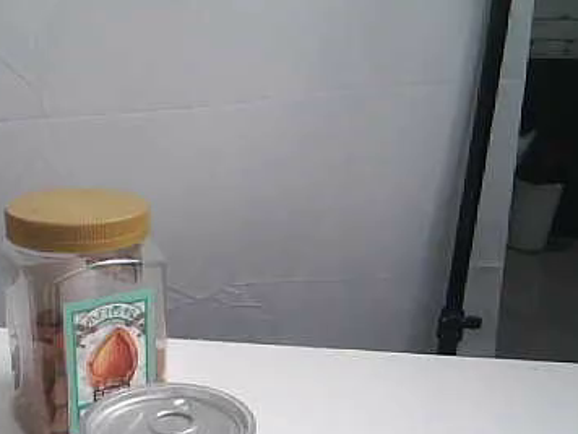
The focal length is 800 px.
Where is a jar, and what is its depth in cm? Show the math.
Pixel: (85, 267)
Opposite edges: (7, 322), (164, 318)
Apparent size = sqrt((164 - 7)**2 + (322 - 318)**2) = 157 px
Real size ~ 10.7 cm
Distance from the camera = focal length * real size / apparent size = 800 * 10.7 / 157 = 54.5 cm
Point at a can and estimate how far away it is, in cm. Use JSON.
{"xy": [135, 429], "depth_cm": 34.1}
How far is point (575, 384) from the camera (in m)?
0.656
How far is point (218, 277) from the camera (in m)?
0.986
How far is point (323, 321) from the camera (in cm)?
100.9
